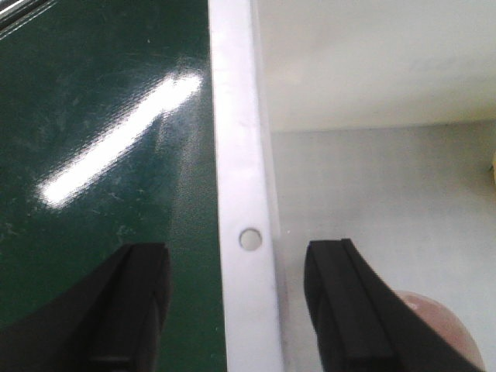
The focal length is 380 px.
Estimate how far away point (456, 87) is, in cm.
29.3
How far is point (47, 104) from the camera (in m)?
0.36
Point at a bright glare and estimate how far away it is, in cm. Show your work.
Location: (64, 185)
Edges: (45, 201), (195, 75)
Size in pixels = sqrt((195 - 45)**2 + (201 - 75)**2) = 196 px
Actual size ~ 17.9 cm
Depth = focal length * actual size / size in pixels = 380 * 17.9 / 196 = 34.7 cm
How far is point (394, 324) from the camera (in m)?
0.08
